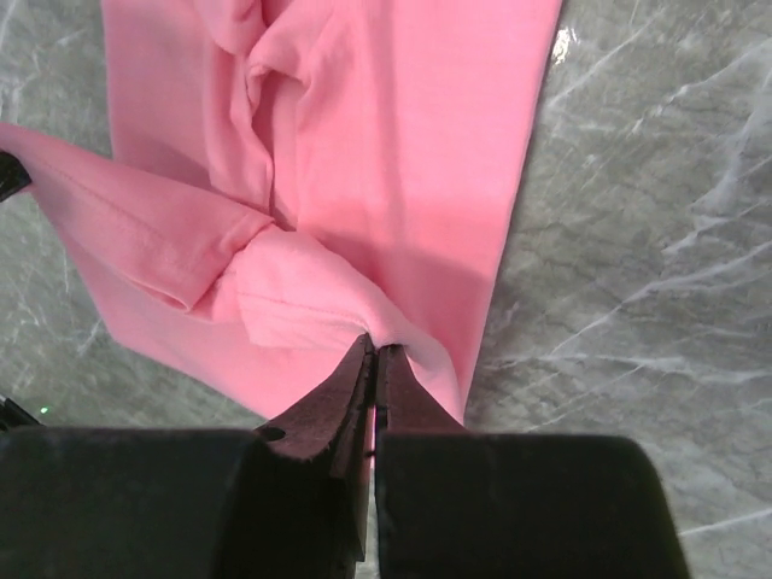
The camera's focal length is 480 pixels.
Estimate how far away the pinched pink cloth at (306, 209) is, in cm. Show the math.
True size ≈ 20.2 cm
Edges: (44, 209), (510, 209)
Apparent size = 510 − 44 = 466 px
Distance = focal length × true size / apparent size = 480 × 20.2 / 466 = 20.8 cm
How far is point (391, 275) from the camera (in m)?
0.212
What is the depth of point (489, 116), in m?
0.177
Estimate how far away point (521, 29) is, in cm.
16.5
